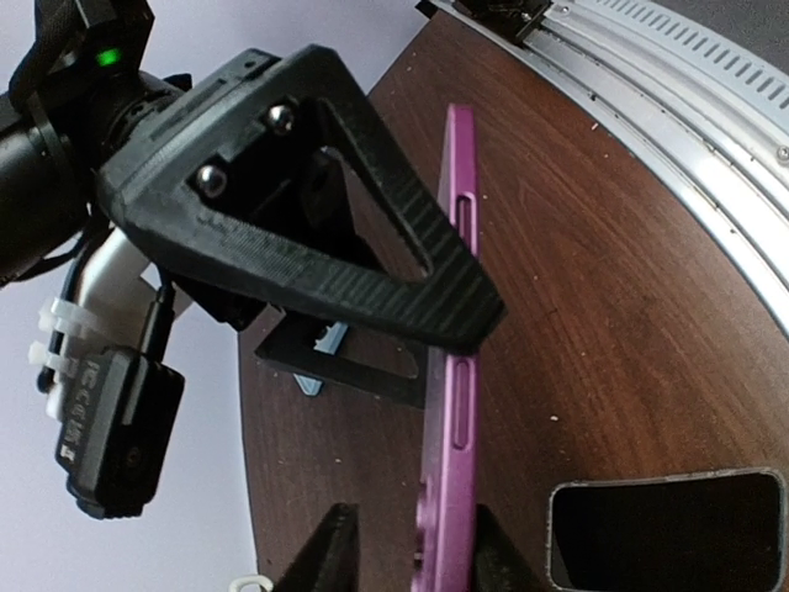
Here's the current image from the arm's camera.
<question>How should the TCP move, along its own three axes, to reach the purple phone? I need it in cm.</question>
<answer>Looks like 0.7 centimetres to the right, 2.4 centimetres up and 1.1 centimetres back.</answer>
